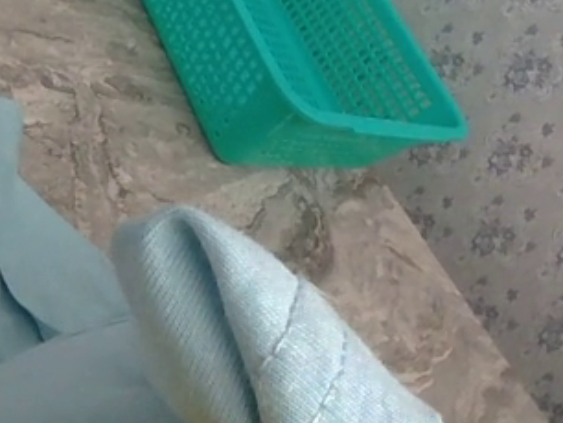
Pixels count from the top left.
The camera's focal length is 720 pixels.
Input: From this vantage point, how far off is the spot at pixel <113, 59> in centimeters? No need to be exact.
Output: 54 cm
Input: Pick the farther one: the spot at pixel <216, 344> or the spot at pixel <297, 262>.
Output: The spot at pixel <297, 262>
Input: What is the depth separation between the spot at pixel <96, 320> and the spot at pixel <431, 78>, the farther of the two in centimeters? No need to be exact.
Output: 30 cm
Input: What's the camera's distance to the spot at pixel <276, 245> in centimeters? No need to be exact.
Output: 55 cm
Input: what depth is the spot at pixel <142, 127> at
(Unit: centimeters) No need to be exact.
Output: 52 cm
